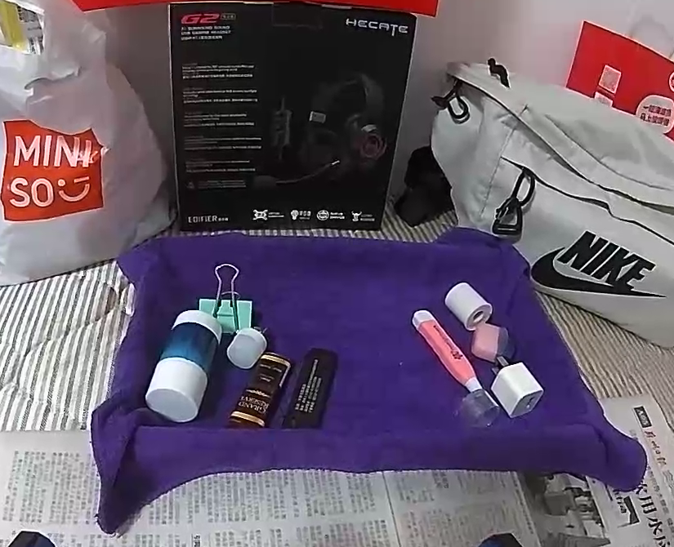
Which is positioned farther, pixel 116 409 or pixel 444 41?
pixel 444 41

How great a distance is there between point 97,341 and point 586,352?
1.428 ft

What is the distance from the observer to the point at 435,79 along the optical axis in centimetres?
54.6

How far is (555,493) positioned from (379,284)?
9.08 inches

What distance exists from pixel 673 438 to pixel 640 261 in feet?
0.538

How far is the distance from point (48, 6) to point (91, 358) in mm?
264

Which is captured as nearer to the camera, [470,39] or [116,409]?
[116,409]

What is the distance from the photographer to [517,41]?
20.75 inches

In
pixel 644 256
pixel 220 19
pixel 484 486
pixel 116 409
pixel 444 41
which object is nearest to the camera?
pixel 116 409

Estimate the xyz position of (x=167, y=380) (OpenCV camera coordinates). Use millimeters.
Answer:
(-105, 65, 293)

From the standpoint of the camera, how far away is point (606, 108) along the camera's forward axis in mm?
440

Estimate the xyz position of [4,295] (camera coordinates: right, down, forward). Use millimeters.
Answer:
(-307, 5, 396)

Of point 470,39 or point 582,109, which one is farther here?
point 470,39

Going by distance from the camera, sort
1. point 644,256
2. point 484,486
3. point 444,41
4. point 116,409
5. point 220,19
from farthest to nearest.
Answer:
1. point 444,41
2. point 644,256
3. point 220,19
4. point 484,486
5. point 116,409

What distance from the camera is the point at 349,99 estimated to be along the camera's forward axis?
1.456 ft

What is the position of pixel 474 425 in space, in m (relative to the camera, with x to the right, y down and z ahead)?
(0.097, 0.100, 0.325)

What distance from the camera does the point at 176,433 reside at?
265 mm

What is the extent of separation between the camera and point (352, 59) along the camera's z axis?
0.421 meters

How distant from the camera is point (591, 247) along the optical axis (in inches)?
17.08

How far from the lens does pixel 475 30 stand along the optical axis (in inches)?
20.25

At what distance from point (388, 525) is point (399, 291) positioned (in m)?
0.219

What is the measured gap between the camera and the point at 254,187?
0.481m

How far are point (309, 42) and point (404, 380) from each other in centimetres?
29.2
